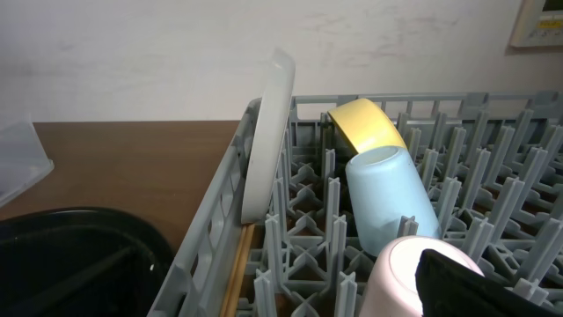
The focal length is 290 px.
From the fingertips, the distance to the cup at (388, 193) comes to 17.9cm.
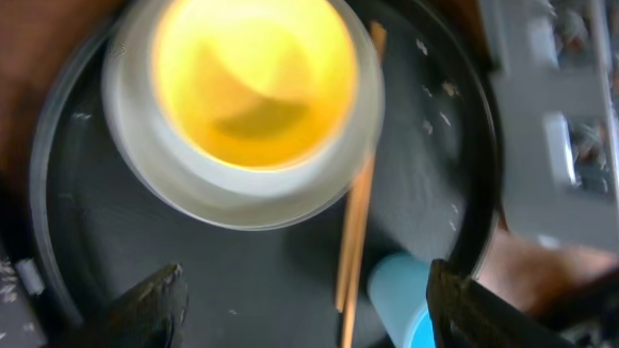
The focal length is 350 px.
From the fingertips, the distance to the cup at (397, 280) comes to 20.7cm.
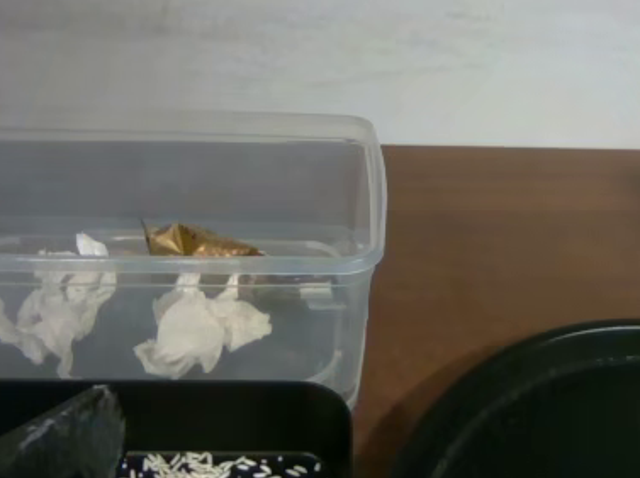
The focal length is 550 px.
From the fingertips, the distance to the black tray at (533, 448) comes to 22.1cm.
